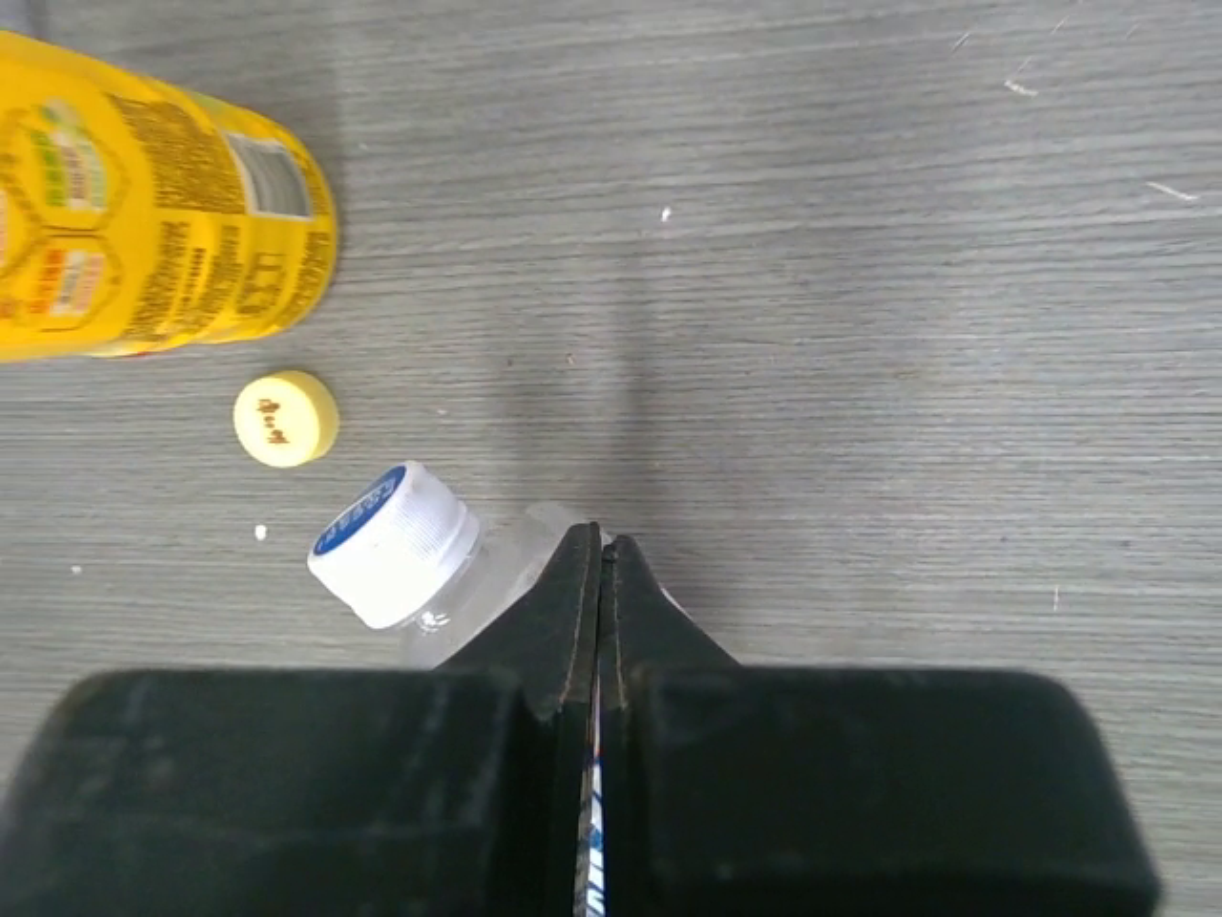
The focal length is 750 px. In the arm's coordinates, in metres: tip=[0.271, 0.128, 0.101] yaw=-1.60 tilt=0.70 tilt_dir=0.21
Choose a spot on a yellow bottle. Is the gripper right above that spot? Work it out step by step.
Yellow bottle: at (167, 218)
Going straight down, the gripper lands at: (656, 464)
Gap right in the image ≈ -0.095 m
Gap up in the image ≈ 0.064 m
Image right, in the arm's axes = (cos(yaw), sin(yaw)) = (cos(-1.60), sin(-1.60)) = (-0.029, -1.000)
Image up, in the arm's axes = (-sin(yaw), cos(yaw)) = (1.000, -0.029)
Move = gap right × image right + gap up × image up = -0.095 × (-0.029, -1.000) + 0.064 × (1.000, -0.029) = (0.067, 0.093) m
New position = tip + move = (0.271, 0.128) + (0.067, 0.093) = (0.338, 0.221) m
Distance to move = √(0.067² + 0.093²) = 0.115 m
Lined up (within 0.02 m)? 0.115 ≥ 0.02, so no
